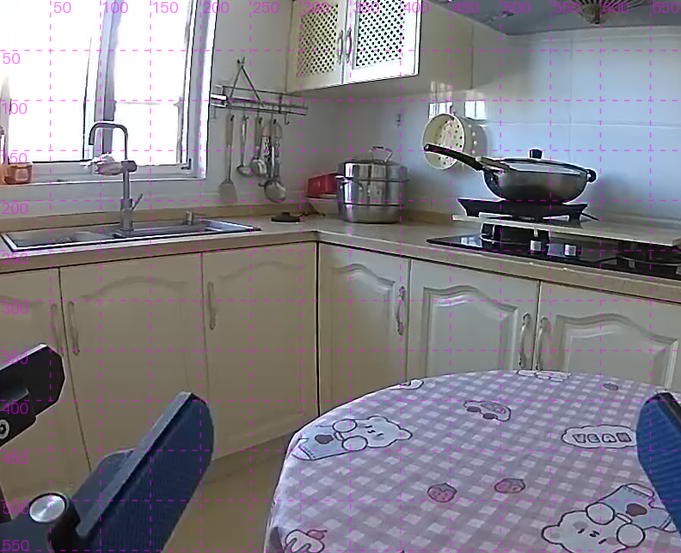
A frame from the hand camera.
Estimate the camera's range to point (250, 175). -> 7.3 feet.
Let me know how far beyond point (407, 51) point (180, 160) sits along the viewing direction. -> 1.4 feet.
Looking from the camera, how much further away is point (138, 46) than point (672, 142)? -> 1.9 feet.
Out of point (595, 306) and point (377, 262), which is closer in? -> Point (595, 306).
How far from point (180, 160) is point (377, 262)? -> 3.5 feet.
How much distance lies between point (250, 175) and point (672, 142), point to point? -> 5.4 feet.
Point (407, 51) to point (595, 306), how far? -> 3.7 feet.
